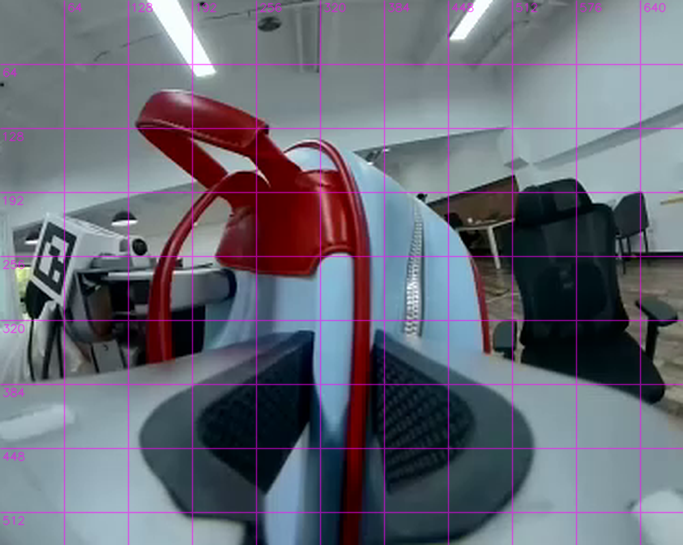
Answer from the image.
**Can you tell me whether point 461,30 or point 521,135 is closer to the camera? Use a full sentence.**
Between point 461,30 and point 521,135, the one that comes first in depth is point 461,30.

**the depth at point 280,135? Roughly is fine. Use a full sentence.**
The range from the camera to point 280,135 is 3.3 m.

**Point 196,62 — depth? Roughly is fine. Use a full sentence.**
Point 196,62 sits 1.8 m from the camera.

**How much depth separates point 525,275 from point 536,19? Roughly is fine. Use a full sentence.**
The difference in camera distance, point 536,19 minus point 525,275, is 0.9 m.

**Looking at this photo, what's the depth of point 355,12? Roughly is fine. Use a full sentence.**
Along the camera's viewing axis, point 355,12 is 2.2 m out.

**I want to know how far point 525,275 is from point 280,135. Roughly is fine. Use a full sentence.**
distance from point 525,275 to point 280,135 is roughly 3.2 m

